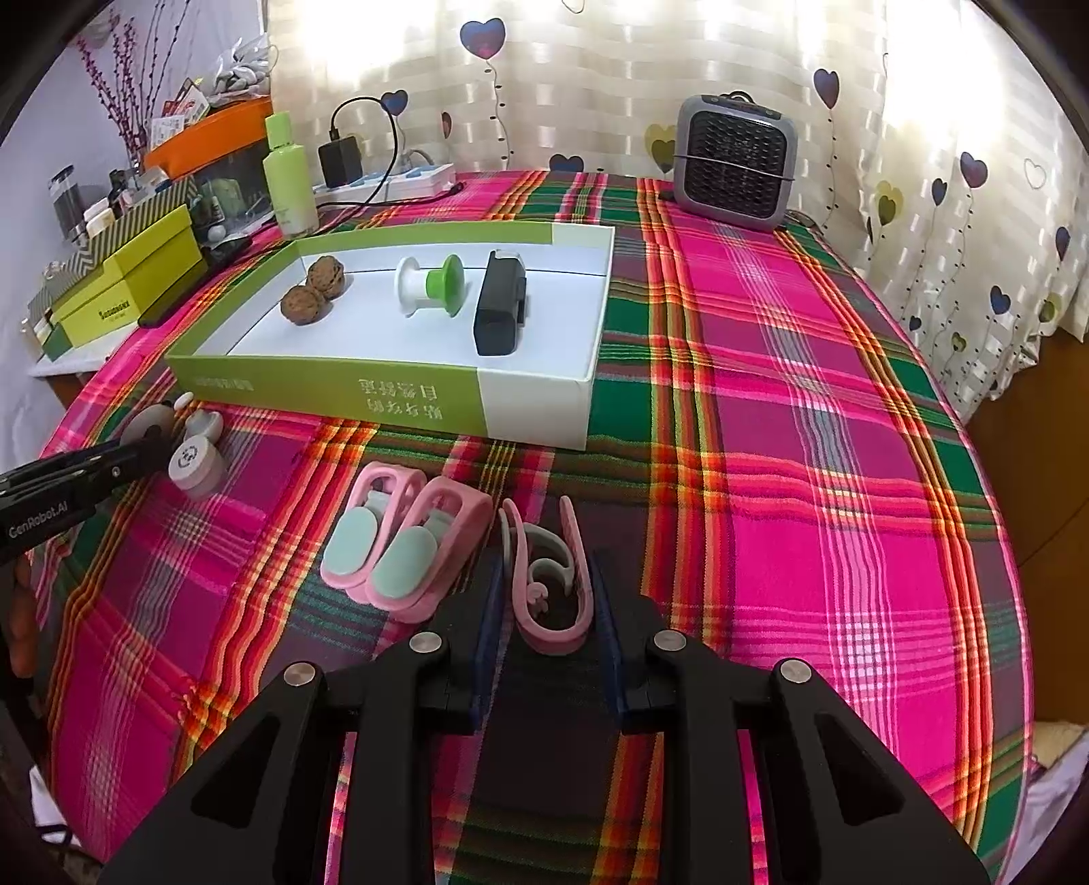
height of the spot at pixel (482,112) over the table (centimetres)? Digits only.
8.8
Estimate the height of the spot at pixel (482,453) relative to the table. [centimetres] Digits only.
0.0
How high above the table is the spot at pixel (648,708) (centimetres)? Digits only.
4.3
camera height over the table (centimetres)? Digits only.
12.1
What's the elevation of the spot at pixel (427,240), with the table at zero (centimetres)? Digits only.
2.5
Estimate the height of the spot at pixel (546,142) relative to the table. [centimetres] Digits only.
3.9
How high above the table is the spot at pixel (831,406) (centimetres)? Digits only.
0.0
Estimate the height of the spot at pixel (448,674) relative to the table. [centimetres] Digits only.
4.0
